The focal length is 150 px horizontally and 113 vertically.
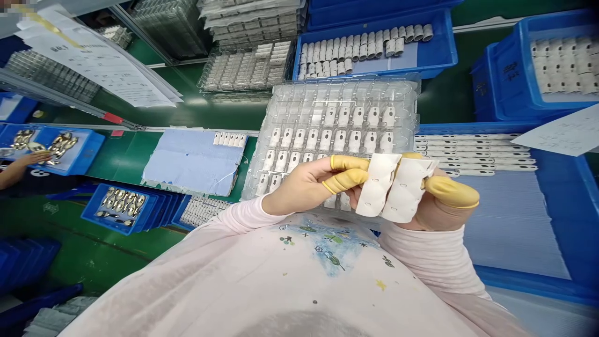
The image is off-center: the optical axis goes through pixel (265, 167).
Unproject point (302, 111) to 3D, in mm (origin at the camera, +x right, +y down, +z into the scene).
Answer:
(106, -214, 423)

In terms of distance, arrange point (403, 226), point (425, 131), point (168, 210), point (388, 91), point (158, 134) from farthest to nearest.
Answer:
point (168, 210) → point (158, 134) → point (425, 131) → point (388, 91) → point (403, 226)

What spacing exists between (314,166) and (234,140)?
1.876 ft

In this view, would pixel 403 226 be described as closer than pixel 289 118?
Yes

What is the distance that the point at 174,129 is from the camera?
2.621 feet

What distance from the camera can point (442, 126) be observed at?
0.52 meters

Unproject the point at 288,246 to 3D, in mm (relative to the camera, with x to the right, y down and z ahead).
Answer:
(29, 138, 193)

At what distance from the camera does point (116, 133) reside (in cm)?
96.5

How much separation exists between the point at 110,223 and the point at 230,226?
68.06 inches

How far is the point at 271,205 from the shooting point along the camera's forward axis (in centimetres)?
18.7

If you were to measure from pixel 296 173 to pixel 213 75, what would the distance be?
39.56 inches

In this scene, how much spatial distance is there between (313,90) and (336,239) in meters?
0.50

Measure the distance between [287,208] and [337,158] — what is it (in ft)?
0.30

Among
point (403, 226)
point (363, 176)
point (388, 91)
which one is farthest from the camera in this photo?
point (388, 91)

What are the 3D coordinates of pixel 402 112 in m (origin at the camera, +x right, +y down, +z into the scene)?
(0.329, -0.176, 0.353)

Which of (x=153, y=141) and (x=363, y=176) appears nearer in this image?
(x=363, y=176)

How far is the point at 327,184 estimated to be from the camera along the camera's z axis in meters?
0.15

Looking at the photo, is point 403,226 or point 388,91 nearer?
point 403,226

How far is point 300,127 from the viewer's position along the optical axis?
0.41 m

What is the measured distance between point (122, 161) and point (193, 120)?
104.7cm

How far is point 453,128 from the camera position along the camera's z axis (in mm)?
505

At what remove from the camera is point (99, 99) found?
3.589 feet

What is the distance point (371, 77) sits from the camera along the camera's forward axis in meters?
0.38
